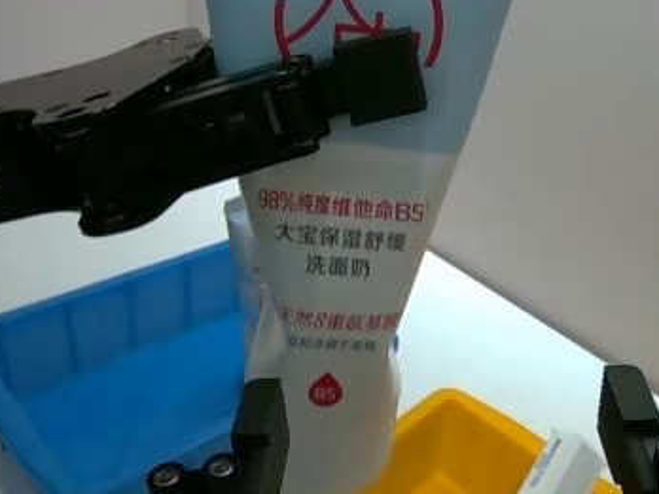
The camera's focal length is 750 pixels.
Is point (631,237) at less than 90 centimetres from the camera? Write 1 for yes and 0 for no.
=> 1
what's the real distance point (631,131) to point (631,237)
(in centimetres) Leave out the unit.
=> 9
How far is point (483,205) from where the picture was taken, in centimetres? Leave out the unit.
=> 68
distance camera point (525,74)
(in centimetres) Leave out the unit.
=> 61
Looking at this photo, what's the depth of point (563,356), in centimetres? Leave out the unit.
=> 62
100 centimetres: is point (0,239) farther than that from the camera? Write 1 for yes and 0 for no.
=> 0
